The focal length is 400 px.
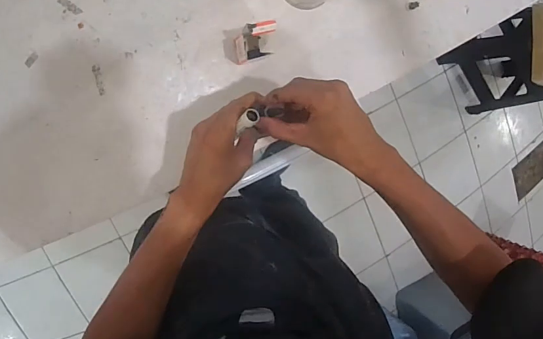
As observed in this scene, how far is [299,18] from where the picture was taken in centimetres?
58.4

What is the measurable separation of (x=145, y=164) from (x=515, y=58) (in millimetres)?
1565

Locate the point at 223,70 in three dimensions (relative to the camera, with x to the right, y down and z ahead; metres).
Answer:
(-0.070, -0.142, 0.567)

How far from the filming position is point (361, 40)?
2.041 feet

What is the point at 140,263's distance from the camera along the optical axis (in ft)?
1.38

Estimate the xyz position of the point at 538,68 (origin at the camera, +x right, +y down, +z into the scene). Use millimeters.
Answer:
(900, -293, 1102)

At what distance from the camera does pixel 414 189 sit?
0.41 meters

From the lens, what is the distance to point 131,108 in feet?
1.78

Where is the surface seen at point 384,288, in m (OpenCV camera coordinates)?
(0.502, 0.546, 1.705)

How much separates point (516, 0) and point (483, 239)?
621mm

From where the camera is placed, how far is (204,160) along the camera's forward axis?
428 millimetres

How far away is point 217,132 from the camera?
16.72 inches

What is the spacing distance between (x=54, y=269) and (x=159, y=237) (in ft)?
3.81

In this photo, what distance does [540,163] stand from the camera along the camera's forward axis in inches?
69.89

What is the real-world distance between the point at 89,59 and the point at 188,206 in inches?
10.46

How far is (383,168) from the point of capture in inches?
16.13
